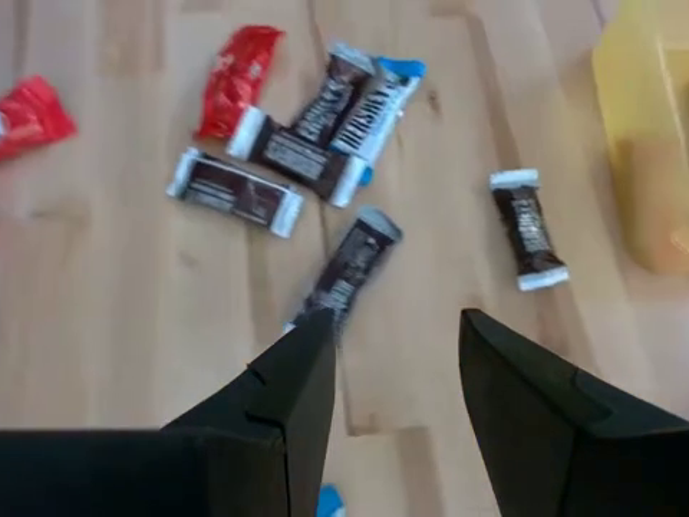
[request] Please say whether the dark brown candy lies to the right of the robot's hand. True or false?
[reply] false
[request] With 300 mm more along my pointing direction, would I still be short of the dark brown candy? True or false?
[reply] false
